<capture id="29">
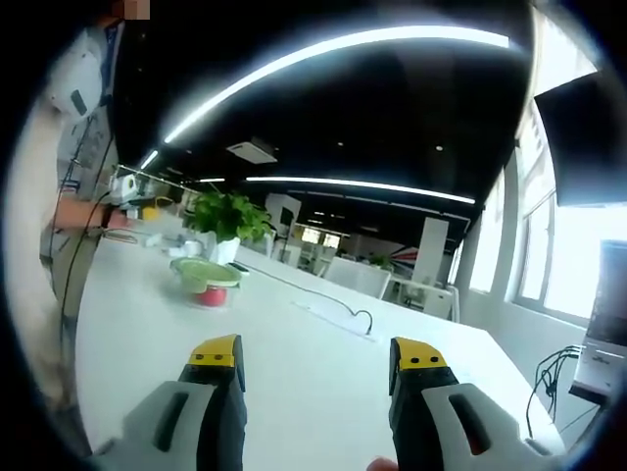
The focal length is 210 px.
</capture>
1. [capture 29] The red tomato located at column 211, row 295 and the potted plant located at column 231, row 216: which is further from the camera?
potted plant
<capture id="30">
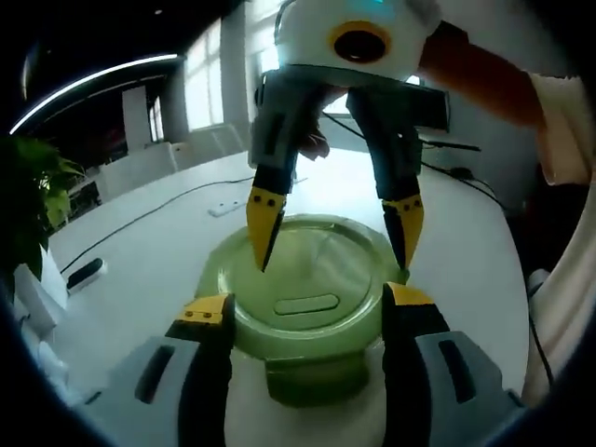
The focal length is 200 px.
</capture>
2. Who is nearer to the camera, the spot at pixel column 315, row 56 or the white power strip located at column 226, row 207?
spot at pixel column 315, row 56
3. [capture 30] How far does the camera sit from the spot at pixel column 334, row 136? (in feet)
5
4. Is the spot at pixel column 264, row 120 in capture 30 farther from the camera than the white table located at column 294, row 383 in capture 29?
no
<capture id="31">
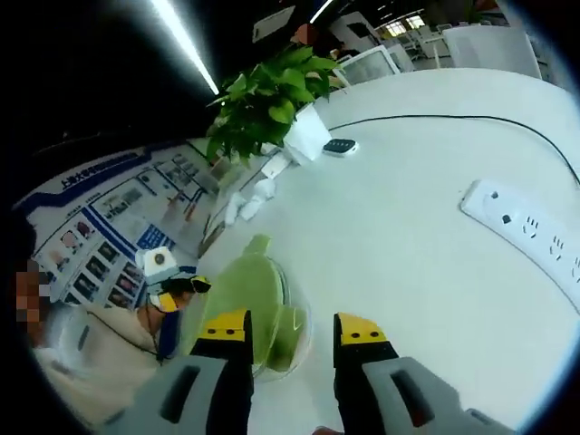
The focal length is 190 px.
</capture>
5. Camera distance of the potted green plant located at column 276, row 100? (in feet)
1
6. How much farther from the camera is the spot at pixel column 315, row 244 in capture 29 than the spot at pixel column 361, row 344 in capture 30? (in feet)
16
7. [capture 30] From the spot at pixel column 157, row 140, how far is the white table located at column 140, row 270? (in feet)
17
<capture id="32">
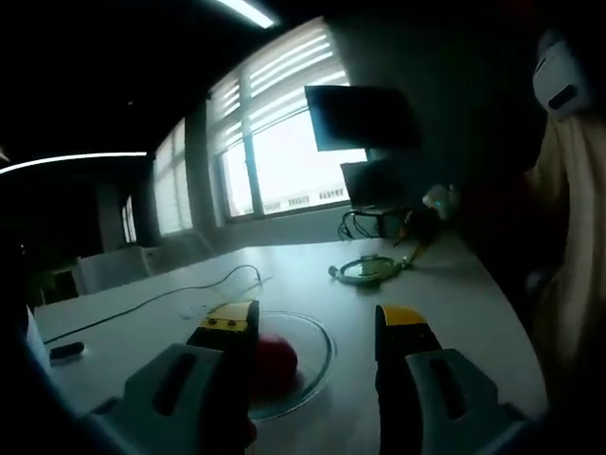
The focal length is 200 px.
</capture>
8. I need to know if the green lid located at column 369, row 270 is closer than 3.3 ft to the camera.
yes
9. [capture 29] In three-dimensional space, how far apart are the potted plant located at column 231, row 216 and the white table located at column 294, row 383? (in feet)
2
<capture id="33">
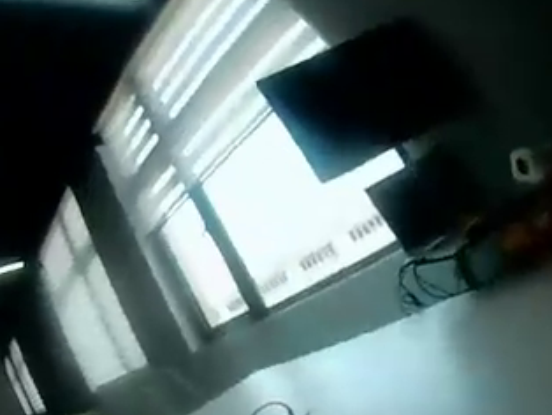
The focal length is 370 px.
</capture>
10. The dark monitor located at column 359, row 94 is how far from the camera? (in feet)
3
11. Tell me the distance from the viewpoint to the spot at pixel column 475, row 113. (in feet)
4
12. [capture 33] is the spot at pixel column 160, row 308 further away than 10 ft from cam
no
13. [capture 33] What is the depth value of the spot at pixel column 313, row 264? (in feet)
6
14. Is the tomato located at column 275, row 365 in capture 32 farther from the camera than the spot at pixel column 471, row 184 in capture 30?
no
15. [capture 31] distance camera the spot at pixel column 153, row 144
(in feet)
11
